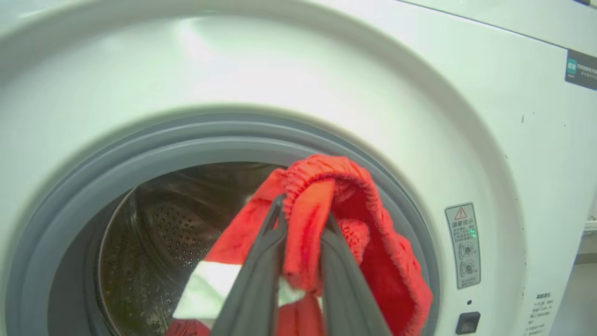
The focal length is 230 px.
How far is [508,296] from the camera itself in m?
0.182

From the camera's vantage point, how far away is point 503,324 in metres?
0.187

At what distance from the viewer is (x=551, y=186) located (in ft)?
0.525

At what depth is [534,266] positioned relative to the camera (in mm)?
175

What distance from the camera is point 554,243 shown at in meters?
0.172

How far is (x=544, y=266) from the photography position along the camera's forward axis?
0.176 m

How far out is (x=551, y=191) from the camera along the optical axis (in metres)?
0.161

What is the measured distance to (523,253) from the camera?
172 millimetres

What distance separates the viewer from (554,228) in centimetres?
16.9
